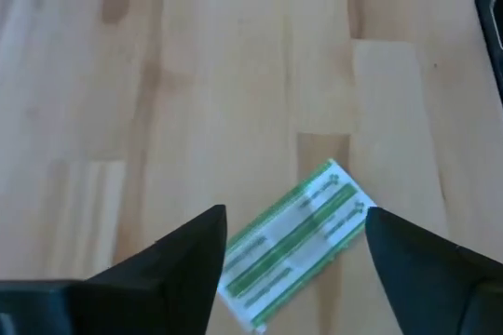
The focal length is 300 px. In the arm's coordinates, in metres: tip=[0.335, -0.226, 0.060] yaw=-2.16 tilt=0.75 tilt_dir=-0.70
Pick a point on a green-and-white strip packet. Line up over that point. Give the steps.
Green-and-white strip packet: at (296, 244)
Where the gripper would land: (285, 244)
Gap right in the picture ~ 0.005 m
Gap up in the picture ~ 0.000 m
Picture right, in the arm's axes = (cos(yaw), sin(yaw)) = (cos(-2.16), sin(-2.16)) = (-0.556, -0.831)
Picture up, in the arm's axes = (-sin(yaw), cos(yaw)) = (0.831, -0.556)
Move = gap right * picture right + gap up * picture up = 0.005 * (-0.556, -0.831) + 0.000 * (0.831, -0.556) = (-0.003, -0.004) m
Goal = tip + move = (0.335, -0.226) + (-0.003, -0.004) = (0.332, -0.230) m
Distance to move = sqrt((-0.003)**2 + (-0.004)**2) = 0.005 m
Lined up before moving (within 0.02 m)? 0.005 < 0.02, so yes
